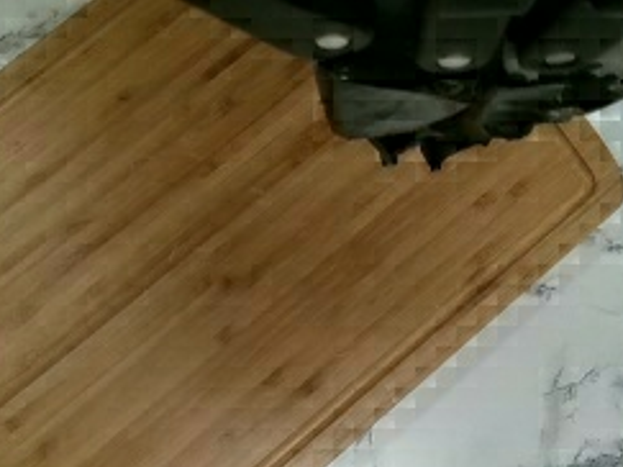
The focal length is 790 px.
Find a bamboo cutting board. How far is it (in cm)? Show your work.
Pixel: (167, 316)
Endpoints: (16, 59), (353, 439)
Apparent span = √((353 − 16)² + (439 − 59)²) = 508 px
Actual span ≈ 29.7 cm
Depth = focal length × actual span / apparent span = 790 × 29.7 / 508 = 46.2 cm
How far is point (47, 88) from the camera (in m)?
0.466
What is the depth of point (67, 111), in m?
0.462
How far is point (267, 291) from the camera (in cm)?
43.5
